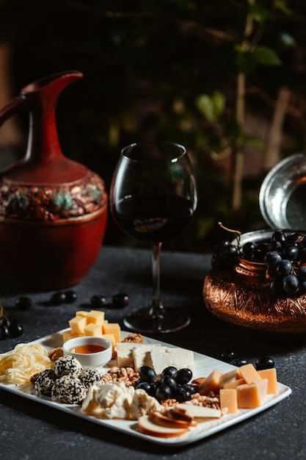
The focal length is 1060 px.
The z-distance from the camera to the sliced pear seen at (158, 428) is 1011 mm.
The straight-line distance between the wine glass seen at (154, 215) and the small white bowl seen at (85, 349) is 186 mm.
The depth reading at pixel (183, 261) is 1523 mm.
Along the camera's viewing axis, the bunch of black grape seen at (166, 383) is 1083 mm out.
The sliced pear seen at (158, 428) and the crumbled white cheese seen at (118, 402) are 53 mm apart.
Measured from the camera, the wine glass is 1262 mm away.
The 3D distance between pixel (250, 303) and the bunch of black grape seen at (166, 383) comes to 155 mm.
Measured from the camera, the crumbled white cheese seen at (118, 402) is 1040 mm away.
